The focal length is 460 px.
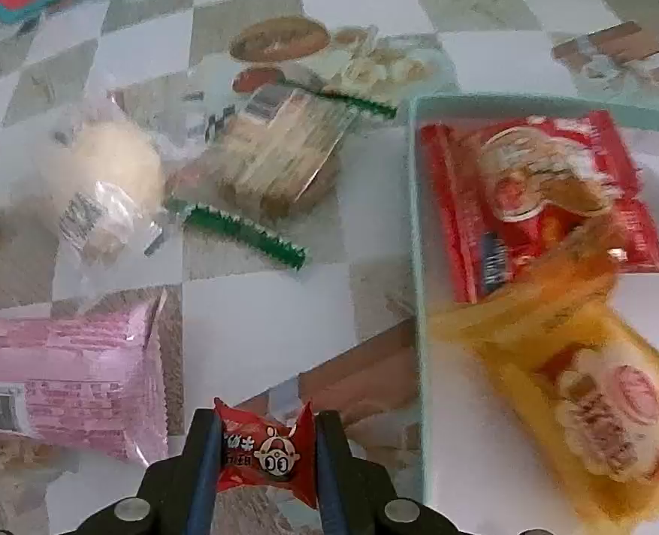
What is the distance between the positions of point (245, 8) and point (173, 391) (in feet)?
0.711

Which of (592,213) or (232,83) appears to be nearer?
(592,213)

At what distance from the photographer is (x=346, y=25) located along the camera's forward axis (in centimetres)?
22.6

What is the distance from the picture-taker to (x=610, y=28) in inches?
8.58

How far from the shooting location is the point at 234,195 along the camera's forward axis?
0.570 ft

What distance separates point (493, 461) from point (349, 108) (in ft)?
0.466

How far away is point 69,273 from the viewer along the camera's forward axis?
186mm

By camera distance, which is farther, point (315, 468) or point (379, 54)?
point (379, 54)

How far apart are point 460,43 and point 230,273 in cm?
16.6

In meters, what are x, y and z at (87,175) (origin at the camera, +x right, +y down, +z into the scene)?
(-0.086, -0.035, 0.149)

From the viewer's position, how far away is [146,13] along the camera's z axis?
0.252 metres

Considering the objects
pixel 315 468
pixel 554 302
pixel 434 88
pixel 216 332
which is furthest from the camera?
pixel 434 88

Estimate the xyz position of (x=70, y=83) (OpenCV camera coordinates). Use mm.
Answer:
(-154, -117, 235)

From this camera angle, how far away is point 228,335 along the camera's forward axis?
170 mm

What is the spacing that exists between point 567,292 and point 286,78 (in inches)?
6.34

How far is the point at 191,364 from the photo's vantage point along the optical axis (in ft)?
0.546

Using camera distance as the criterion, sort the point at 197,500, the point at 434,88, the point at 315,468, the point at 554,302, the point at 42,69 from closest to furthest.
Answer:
the point at 197,500
the point at 315,468
the point at 554,302
the point at 434,88
the point at 42,69

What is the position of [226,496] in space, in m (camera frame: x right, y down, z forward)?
(-0.035, 0.082, 0.147)

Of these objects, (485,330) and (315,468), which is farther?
(485,330)

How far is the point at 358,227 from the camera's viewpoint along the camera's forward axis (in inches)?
7.17

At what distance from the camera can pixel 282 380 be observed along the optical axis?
162 millimetres

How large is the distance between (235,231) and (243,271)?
0.016 m

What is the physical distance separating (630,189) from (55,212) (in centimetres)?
21.2
